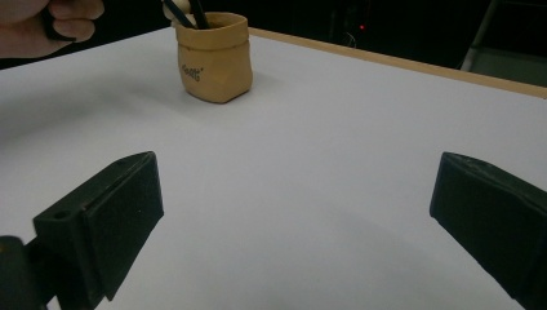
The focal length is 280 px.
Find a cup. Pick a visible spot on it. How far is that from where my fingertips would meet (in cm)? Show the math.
Where the fingertips would meet: pixel (295, 171), depth ≈ 11.2 cm
Cup: pixel (214, 57), depth ≈ 27.4 cm
Forward = object depth − fingertip depth = 27.4 − 11.2 = 16.2 cm
Right of the fingertips ≈ -6.6 cm
Down from the fingertips ≈ -10.2 cm
Total distance = √(forward² + right² + down²) = √(16.2² + (-6.6)² + (-10.2)²) = 20.2 cm
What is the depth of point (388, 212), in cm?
18.1
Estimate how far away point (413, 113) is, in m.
0.279
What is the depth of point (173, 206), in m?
0.191
